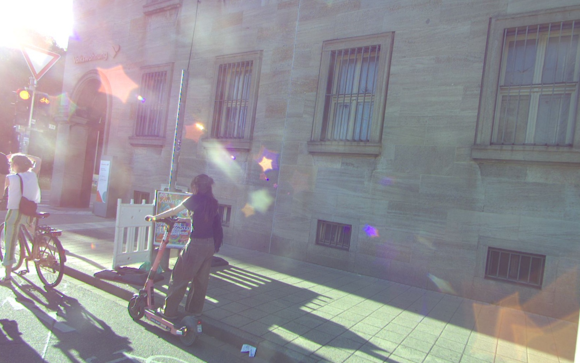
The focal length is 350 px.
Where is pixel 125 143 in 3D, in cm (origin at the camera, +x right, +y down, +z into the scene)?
(-540, -118, 1194)

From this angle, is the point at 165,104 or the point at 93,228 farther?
the point at 165,104

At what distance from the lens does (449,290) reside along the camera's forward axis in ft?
20.0

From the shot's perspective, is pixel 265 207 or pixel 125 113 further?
pixel 125 113

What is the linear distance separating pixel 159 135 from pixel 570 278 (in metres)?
10.4

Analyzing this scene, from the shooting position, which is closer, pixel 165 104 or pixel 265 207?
pixel 265 207

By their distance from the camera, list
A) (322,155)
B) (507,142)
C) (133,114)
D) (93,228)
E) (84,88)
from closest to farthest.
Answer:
(507,142) → (322,155) → (93,228) → (133,114) → (84,88)

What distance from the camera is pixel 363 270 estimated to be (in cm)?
700

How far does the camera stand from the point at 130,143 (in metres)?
11.6

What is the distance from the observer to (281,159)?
331 inches

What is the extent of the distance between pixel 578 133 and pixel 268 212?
601 cm

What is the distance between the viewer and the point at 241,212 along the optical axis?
8917 millimetres

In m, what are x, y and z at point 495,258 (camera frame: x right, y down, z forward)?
(3.55, 1.27, 5.94)

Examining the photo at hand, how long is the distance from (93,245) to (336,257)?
5171 mm

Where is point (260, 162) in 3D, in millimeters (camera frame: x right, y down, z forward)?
(-720, -452, 8754)

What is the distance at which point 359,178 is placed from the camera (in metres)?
7.30

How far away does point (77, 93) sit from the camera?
45.8ft

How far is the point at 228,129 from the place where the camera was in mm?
9681

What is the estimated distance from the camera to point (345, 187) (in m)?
7.44

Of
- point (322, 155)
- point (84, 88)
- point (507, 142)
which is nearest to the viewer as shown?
point (507, 142)

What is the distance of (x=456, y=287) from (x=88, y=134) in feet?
47.8

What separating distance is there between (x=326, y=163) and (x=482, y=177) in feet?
10.0

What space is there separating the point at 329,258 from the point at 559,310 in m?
3.99
